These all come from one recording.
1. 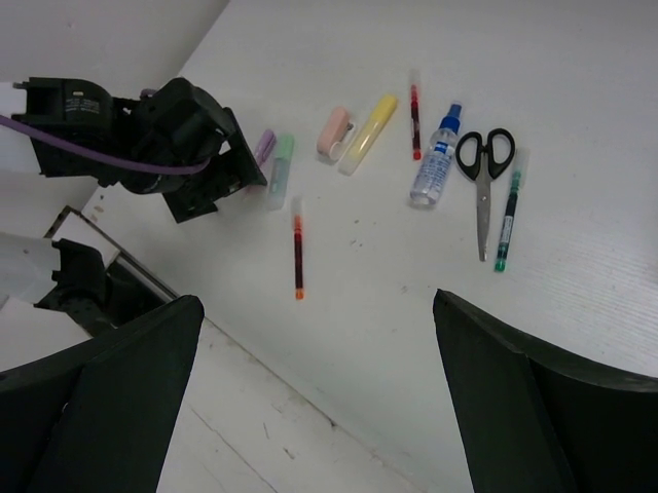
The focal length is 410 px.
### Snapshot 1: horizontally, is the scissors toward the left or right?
Right.

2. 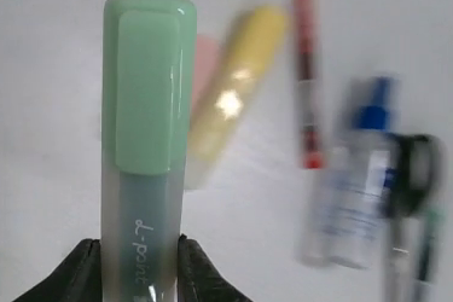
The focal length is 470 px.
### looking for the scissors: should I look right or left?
Right.

